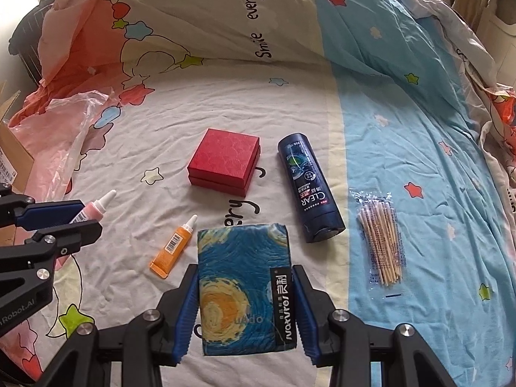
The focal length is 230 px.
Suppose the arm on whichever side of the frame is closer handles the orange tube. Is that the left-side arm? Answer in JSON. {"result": "yes"}
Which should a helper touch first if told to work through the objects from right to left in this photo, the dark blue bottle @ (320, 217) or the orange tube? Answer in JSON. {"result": "the dark blue bottle"}
